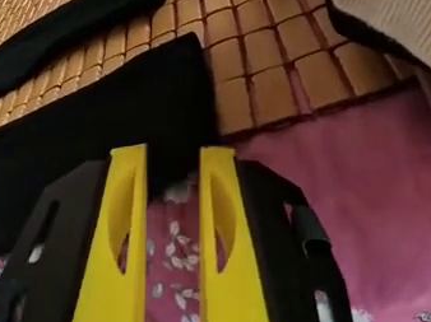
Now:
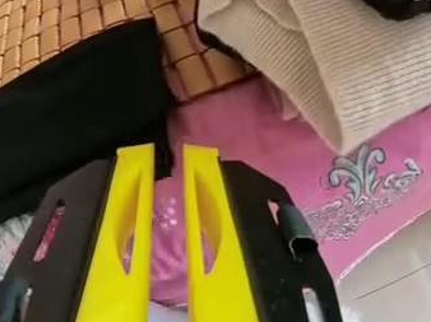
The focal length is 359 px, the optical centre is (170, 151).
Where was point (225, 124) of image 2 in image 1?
[365, 153]
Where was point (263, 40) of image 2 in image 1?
out of view
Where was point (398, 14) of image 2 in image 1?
out of view
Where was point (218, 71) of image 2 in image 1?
[356, 76]
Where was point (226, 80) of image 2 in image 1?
[368, 89]
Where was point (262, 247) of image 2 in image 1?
on the gripper
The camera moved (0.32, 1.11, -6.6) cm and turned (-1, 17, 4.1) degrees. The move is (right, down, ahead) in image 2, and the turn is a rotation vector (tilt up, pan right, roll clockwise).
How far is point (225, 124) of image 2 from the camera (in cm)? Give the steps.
In image 1: (365, 153)
Lens distortion: too large to triangulate
Depth by eye: about 21.8 cm
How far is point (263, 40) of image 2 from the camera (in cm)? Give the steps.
In image 1: out of view, so can't triangulate
Depth by eye: about 16.9 cm
